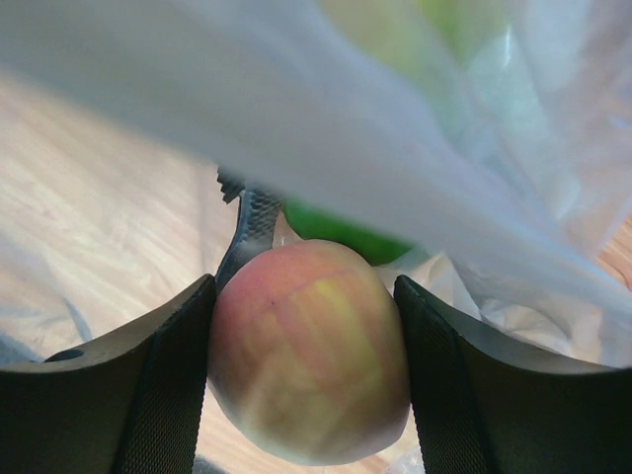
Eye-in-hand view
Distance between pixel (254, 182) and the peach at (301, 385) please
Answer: That's roughly 13.3 cm.
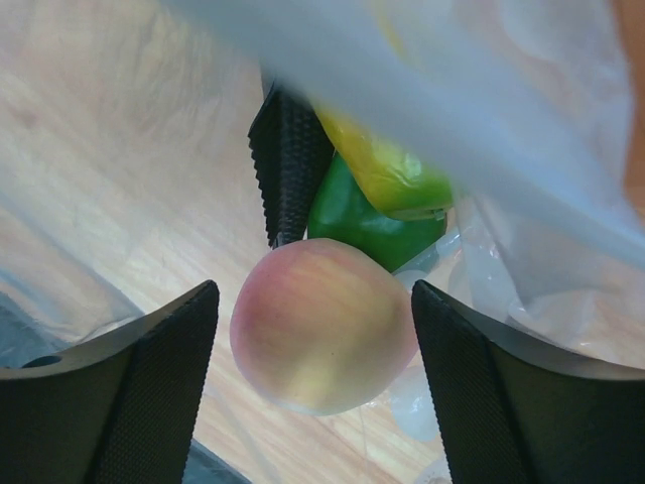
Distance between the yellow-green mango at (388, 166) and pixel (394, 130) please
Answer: That's roughly 11.5 cm.
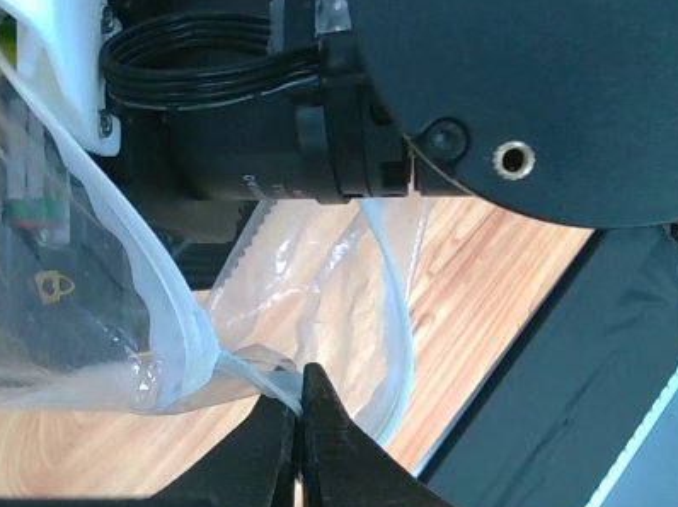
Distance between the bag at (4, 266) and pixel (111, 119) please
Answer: That's roughly 3.6 cm.
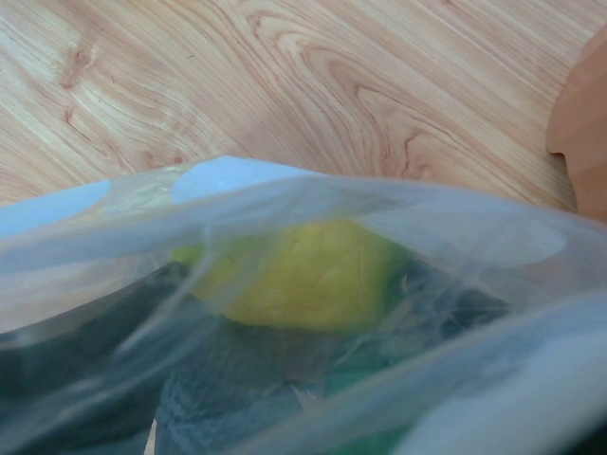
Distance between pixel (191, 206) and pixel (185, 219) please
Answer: That's roughly 0.9 cm.
